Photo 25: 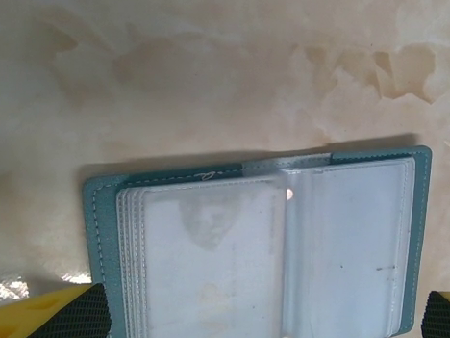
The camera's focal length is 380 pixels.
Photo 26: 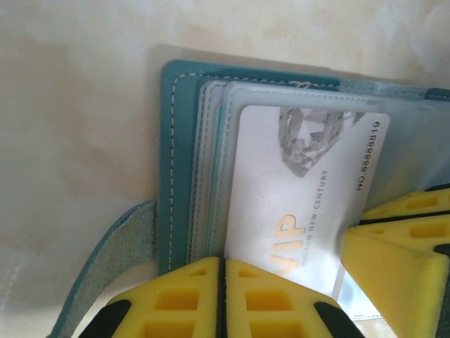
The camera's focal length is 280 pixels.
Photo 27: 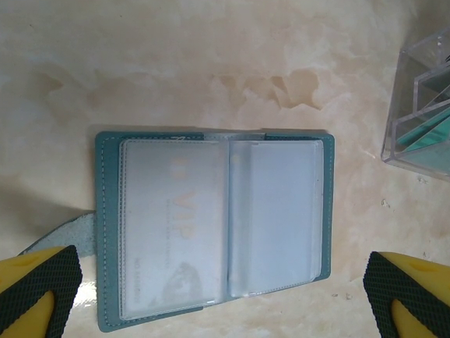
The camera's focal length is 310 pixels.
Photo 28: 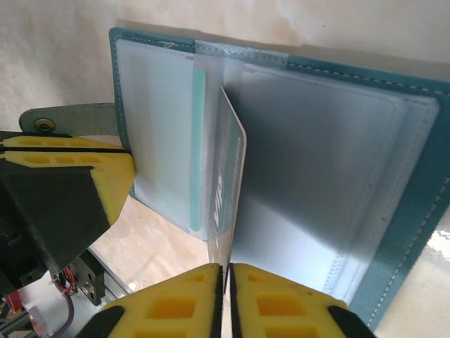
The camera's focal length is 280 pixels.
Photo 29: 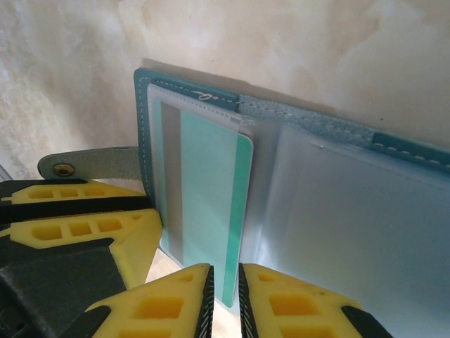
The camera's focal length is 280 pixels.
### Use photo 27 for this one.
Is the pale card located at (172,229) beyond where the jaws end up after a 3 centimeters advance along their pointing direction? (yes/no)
yes

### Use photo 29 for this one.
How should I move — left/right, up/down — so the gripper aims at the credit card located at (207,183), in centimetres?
left: 0.7; up: 2.0

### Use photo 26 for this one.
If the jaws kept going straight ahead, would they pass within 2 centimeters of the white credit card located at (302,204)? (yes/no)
no

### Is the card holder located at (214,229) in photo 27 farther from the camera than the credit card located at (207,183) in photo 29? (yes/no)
yes

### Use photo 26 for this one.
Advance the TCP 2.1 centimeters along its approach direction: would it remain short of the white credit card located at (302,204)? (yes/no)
no

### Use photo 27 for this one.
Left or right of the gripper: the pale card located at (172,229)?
left

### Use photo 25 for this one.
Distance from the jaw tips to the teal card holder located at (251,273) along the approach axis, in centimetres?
5.1

